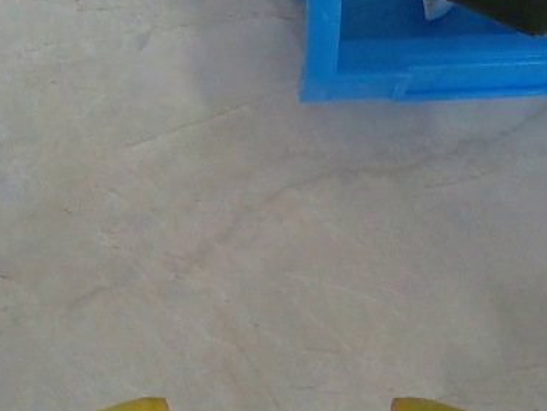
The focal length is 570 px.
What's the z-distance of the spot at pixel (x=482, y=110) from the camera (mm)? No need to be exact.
274 mm.

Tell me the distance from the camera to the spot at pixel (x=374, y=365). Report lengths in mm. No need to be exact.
The camera is 257 mm from the spot at pixel (x=374, y=365).

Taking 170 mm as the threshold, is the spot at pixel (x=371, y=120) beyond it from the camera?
yes

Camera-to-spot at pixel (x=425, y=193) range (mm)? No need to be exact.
I'd estimate 268 mm.

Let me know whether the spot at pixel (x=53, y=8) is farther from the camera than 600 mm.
no

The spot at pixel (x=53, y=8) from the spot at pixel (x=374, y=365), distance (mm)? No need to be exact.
About 227 mm, straight-line.

